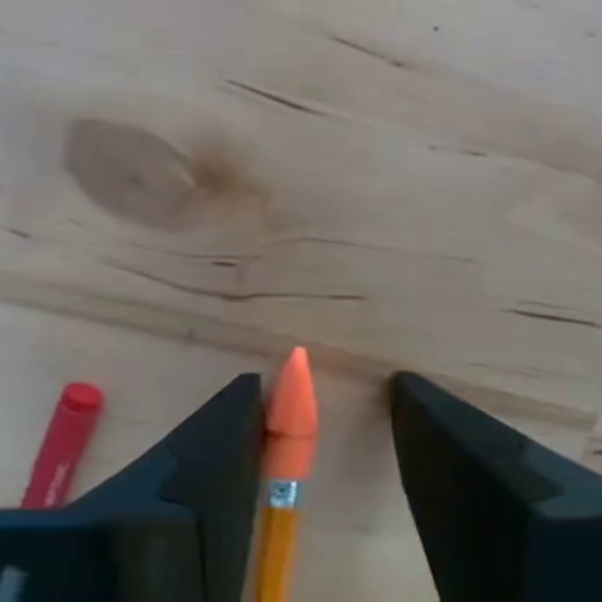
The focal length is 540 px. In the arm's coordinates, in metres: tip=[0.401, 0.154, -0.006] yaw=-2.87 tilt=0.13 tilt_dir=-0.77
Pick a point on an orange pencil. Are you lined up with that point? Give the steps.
Orange pencil: at (285, 469)
Going straight down, the gripper lands at: (334, 394)
Gap right in the image ≈ -0.009 m
Gap up in the image ≈ -0.013 m
Image right, in the arm's axes = (cos(yaw), sin(yaw)) = (cos(-2.87), sin(-2.87)) = (-0.963, -0.268)
Image up, in the arm's axes = (-sin(yaw), cos(yaw)) = (0.268, -0.963)
Move = gap right * image right + gap up * image up = -0.009 * (-0.963, -0.268) + (-0.013) * (0.268, -0.963) = (0.005, 0.015) m
New position = tip + move = (0.401, 0.154) + (0.005, 0.015) = (0.406, 0.169) m
Distance to move = sqrt(0.005^2 + 0.015^2) = 0.016 m
Lined up (within 0.02 m)? 0.016 < 0.02, so yes
